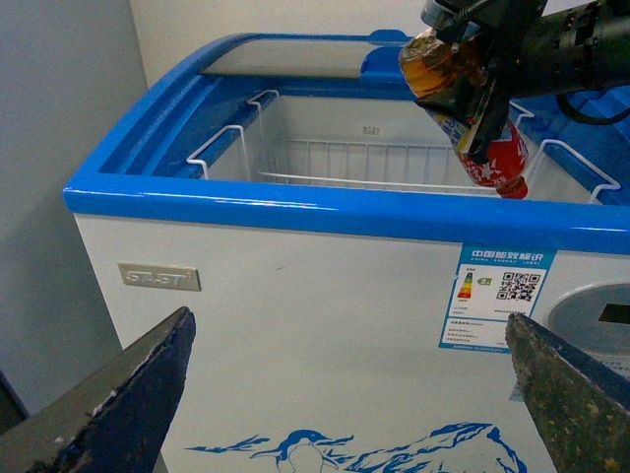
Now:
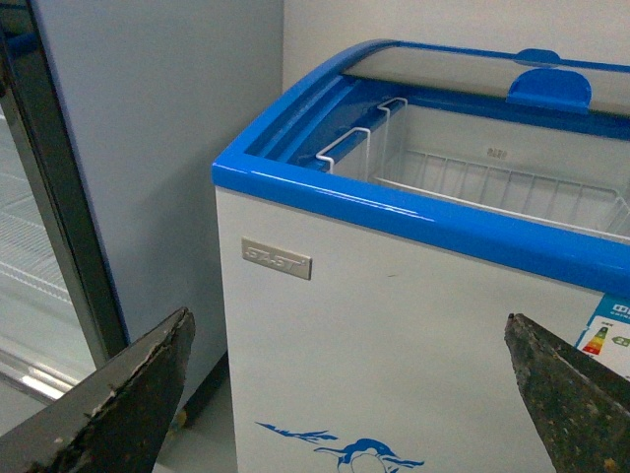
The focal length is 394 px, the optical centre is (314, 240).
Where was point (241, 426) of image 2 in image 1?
[171, 456]
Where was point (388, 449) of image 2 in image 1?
[319, 434]
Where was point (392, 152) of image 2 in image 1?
[272, 144]
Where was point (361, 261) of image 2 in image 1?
[247, 261]
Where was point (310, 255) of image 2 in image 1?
[195, 266]
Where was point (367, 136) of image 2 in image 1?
[241, 133]
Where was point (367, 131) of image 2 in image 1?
[240, 128]
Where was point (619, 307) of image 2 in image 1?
[476, 253]
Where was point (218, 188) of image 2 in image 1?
[77, 216]
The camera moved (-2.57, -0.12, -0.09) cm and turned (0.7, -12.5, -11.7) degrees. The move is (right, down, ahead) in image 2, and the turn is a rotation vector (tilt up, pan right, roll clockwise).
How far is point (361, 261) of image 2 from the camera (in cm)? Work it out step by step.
In image 1: (247, 261)
Lens distortion: small
With the camera's turn undone = (247, 261) rotated by (-0.7, 12.5, 11.7) degrees = (330, 260)
Shift in x = 330 - 361 = -31 px
Pixels from centre = 330 - 314 = 16 px
Depth = (focal length × move right - pixels from centre × move ahead) / shift = (394 × (-2.57) - 16 × (-0.09)) / (-31) = (-1012.58 - (-1.44)) / (-31) = -1011.14 / (-31) = 32.6 cm
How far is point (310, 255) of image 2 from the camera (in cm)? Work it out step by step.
In image 1: (195, 266)
Lens distortion: small
With the camera's turn undone = (195, 266) rotated by (-0.7, 12.5, 11.7) degrees = (281, 255)
Shift in x = 281 - 310 = -29 px
Pixels from centre = 281 - 314 = -33 px
Depth = (focal length × move right - pixels from centre × move ahead) / shift = (394 × (-2.57) - (-33) × (-0.09)) / (-29) = (-1012.58 - 2.97) / (-29) = -1015.55 / (-29) = 35.0 cm
